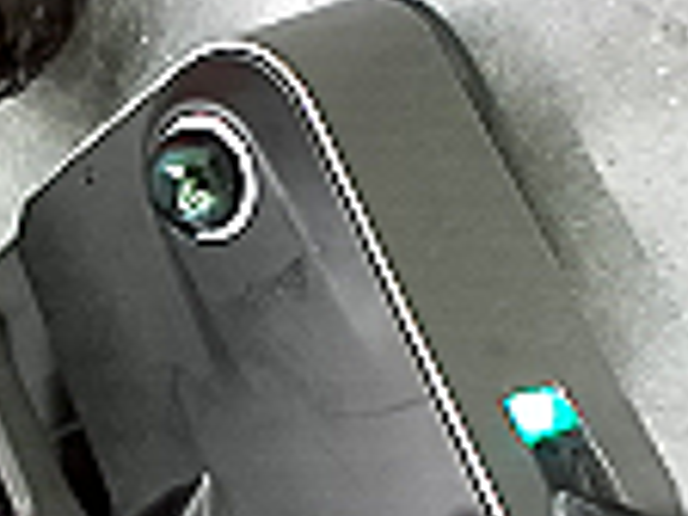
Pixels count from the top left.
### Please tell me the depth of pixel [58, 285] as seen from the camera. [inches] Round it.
12

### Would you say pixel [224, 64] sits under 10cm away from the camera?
no

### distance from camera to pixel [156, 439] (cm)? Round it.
28

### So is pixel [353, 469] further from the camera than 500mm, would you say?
no

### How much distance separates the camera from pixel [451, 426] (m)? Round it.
0.20

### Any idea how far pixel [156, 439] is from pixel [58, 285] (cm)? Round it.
11

